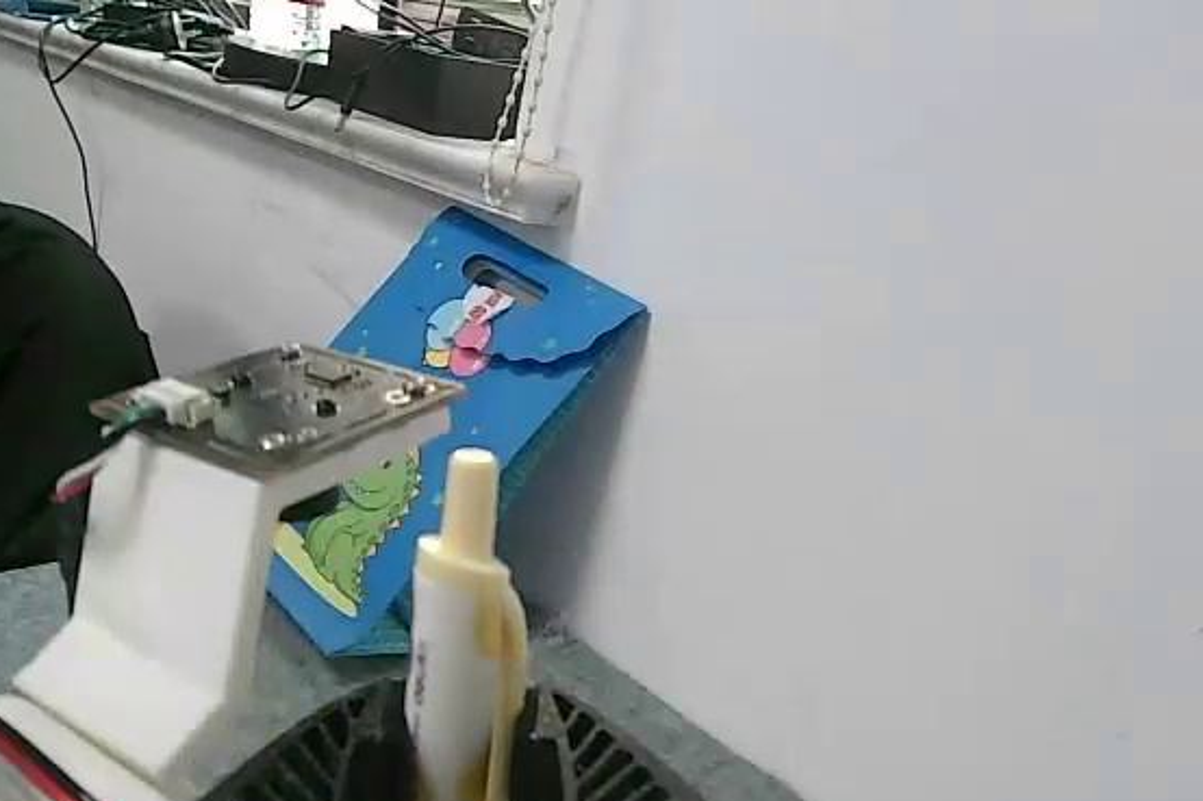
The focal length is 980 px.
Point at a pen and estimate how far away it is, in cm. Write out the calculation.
Pixel: (448, 719)
Endpoints: (414, 744), (512, 750)
Size in the image = √((512 - 414)² + (750 - 744)²) = 98 px
True size ≈ 1.2 cm
Distance = focal length × true size / size in the image = 980 × 1.2 / 98 = 12.0 cm
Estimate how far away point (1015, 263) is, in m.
0.42
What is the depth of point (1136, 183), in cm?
38.2
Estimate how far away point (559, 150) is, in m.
0.60
